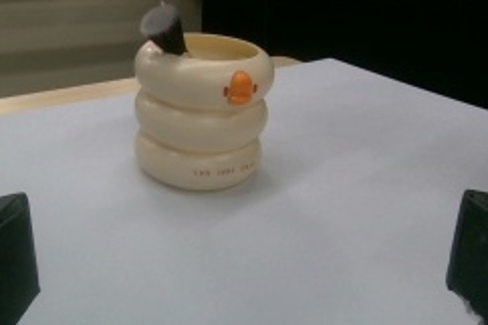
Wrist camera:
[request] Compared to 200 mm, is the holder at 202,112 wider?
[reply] no
